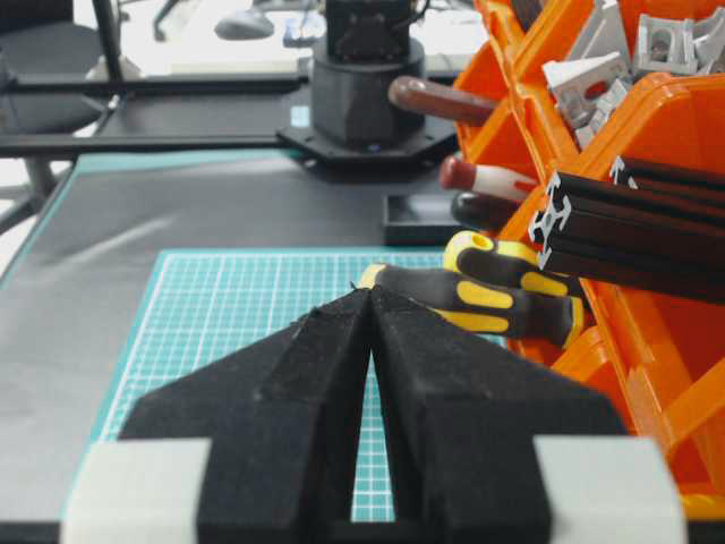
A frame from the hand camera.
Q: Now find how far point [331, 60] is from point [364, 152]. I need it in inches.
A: Just about 3.6 inches.
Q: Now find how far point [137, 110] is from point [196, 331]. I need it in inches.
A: Just about 16.0 inches.
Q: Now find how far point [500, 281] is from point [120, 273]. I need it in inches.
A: Just about 15.2 inches.
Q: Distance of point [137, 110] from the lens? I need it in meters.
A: Close to 0.852 meters.
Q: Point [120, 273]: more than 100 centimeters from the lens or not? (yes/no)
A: no
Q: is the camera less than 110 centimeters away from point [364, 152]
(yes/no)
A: yes
